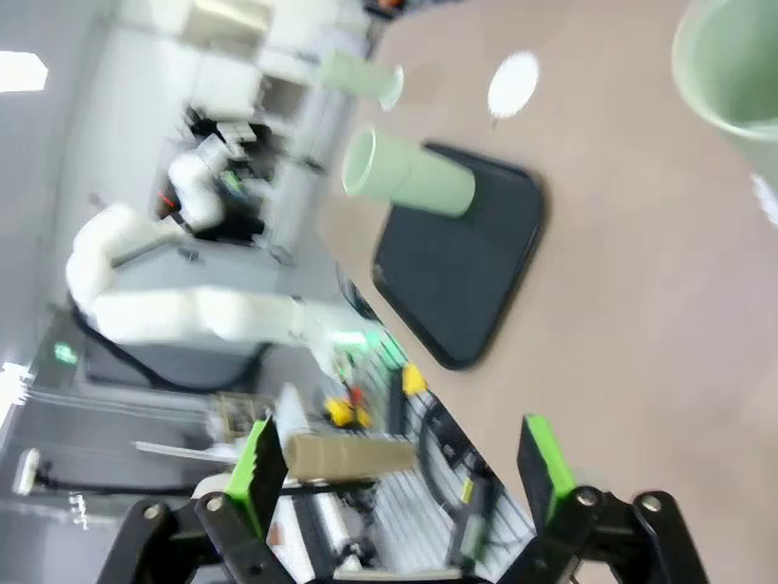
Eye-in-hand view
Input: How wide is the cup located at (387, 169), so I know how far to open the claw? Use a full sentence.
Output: Width-wise, the cup located at (387, 169) comes in at 78 millimetres.
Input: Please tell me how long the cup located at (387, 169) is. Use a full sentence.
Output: In the real world, the longest dimension of the cup located at (387, 169) is about 174 millimetres.
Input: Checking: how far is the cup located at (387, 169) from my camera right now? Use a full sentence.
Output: Looking through the camera, the cup located at (387, 169) is about 491 millimetres away.
